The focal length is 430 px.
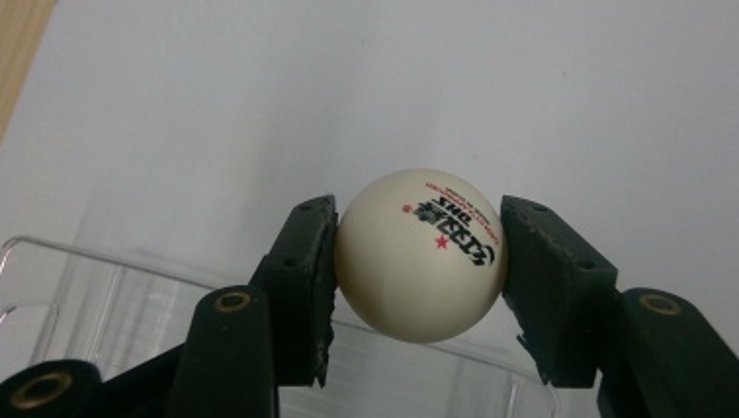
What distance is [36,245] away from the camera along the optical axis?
30.6 cm

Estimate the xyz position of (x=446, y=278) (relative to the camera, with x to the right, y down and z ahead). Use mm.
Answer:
(13, 12, 72)

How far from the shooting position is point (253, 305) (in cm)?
6.7

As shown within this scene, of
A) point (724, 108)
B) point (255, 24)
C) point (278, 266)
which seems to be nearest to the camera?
point (278, 266)

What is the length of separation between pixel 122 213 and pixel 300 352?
0.899 feet

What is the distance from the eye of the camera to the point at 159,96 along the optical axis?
0.999 feet

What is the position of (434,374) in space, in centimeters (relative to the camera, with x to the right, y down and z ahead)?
(3.7, 9.4, 24.0)

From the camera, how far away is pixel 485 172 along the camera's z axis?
0.253m

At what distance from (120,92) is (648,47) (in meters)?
0.355

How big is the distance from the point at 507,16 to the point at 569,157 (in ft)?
0.325

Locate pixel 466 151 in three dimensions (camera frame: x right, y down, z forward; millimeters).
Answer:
(59, -35, 258)

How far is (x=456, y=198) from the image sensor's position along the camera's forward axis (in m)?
0.079

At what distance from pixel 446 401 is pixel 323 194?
0.142m

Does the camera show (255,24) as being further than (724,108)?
Yes

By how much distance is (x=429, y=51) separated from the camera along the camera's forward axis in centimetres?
27.2

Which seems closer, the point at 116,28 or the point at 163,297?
the point at 163,297

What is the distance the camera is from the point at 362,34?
28.2 centimetres

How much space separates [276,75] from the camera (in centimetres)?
28.9

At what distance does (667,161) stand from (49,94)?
42.4cm

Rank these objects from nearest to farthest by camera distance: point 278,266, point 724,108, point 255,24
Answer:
point 278,266, point 724,108, point 255,24

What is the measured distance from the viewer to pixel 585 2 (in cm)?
25.7

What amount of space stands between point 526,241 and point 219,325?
0.183 ft

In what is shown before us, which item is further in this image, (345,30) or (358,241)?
(345,30)
